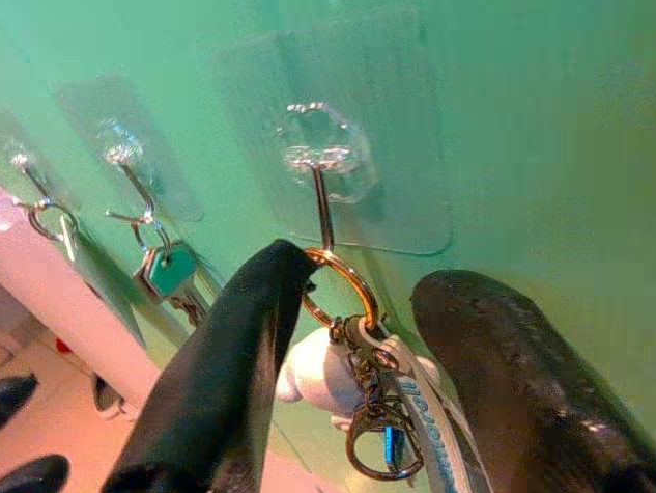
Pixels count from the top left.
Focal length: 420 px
<question>If I'm looking through this camera, how far away is pixel 103,179?</question>
<answer>Somewhere near 177 mm.</answer>
<question>Find the depth of pixel 402,305.</question>
<answer>Its depth is about 121 mm.</answer>
<question>How far away does pixel 532,157 sit from the point where this was shot?</question>
<answer>I'd say 72 mm.</answer>
